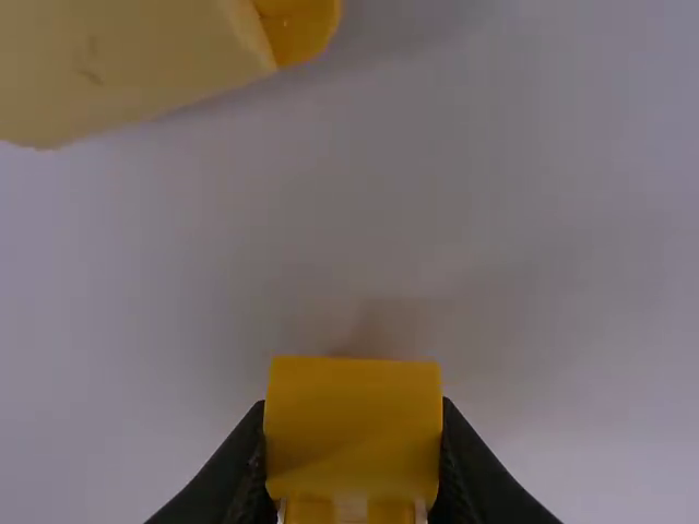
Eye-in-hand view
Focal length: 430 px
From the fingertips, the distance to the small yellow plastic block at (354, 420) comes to 2.0 cm.
